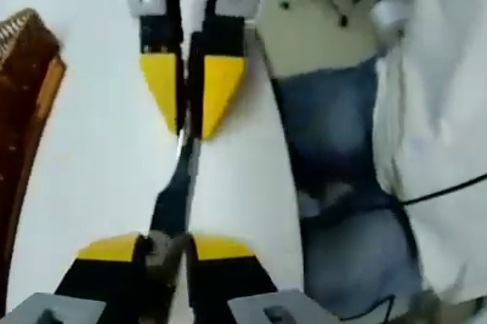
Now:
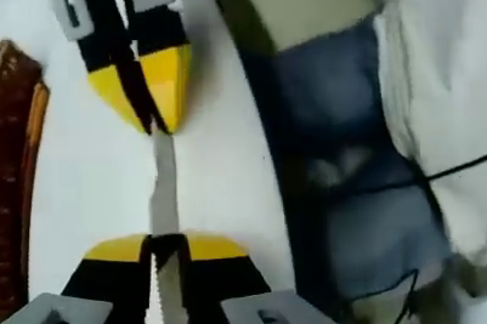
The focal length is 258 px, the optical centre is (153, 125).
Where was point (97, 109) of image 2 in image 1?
[118, 92]
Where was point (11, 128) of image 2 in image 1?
[22, 95]
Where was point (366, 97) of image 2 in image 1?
[358, 133]
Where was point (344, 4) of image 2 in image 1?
[347, 45]
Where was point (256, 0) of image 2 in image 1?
[262, 28]
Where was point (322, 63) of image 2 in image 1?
[323, 95]
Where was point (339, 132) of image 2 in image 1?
[329, 162]
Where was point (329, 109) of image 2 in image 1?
[323, 139]
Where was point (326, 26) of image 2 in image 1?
[325, 64]
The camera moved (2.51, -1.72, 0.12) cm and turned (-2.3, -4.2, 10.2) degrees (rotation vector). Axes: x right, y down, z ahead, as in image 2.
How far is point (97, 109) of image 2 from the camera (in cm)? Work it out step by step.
In image 1: (118, 92)
Lens distortion: small
Corrected for the turn = (118, 92) rotated by (2.3, 4.2, -10.2) degrees = (131, 87)
Shift in x = 131 − 97 = 34 px
Pixels from centre = 131 − 153 = -22 px
Depth = (focal length × move right − pixels from centre × move ahead) ÷ shift = (258 × 2.51 − (-22) × 0.12) ÷ 34 = (647.58 − (-2.64)) ÷ 34 = 650.22 ÷ 34 = 19.1 cm
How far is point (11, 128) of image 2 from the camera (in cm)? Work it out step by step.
In image 1: (22, 95)
Lens distortion: too large to triangulate
Estimated depth ≈ 20.7 cm
